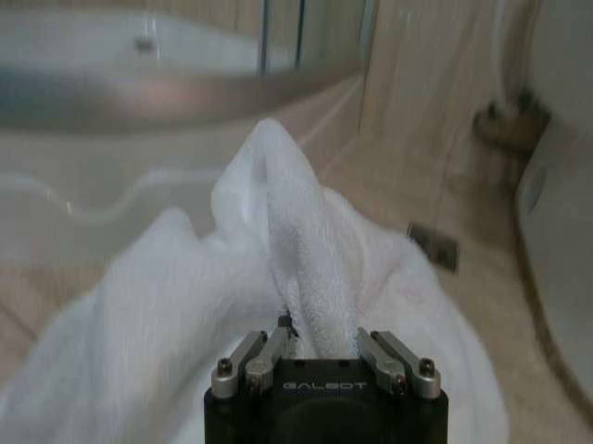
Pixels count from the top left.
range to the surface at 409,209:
622 mm
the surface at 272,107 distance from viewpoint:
484 mm
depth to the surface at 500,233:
619 mm
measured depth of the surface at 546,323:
439 mm
